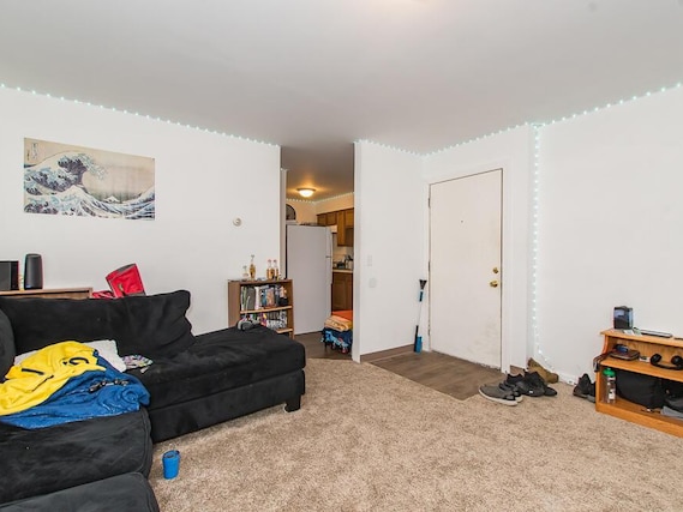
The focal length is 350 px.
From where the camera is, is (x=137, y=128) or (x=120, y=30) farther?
(x=137, y=128)

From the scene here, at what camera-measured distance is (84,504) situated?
1.06 metres

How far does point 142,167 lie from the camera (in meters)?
3.37

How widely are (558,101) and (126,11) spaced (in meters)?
3.21

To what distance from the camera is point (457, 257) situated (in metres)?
4.16

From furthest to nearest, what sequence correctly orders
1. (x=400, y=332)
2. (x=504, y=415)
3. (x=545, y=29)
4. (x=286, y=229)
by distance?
(x=286, y=229) > (x=400, y=332) > (x=504, y=415) > (x=545, y=29)

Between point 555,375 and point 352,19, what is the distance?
344cm

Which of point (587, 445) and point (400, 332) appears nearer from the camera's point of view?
point (587, 445)

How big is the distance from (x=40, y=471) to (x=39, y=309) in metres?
1.39

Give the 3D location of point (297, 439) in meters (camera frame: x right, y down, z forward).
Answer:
(-0.29, 1.21, 2.29)

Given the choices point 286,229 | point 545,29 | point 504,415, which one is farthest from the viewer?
point 286,229

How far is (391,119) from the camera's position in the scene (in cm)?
337

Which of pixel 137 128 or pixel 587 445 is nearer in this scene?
pixel 587 445

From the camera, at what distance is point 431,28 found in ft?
6.60

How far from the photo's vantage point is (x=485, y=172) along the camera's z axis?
3851 millimetres

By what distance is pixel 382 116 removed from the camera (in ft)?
10.9

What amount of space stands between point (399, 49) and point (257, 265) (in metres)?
2.73

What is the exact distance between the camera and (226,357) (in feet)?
8.01

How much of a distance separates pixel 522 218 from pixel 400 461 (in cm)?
264

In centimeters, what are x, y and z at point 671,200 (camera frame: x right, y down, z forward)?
(259, -43, 271)

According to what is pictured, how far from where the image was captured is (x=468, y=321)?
4.04 m

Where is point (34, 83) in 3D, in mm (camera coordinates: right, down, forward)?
(-2410, -1355, 2740)

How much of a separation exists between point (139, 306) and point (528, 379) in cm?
330
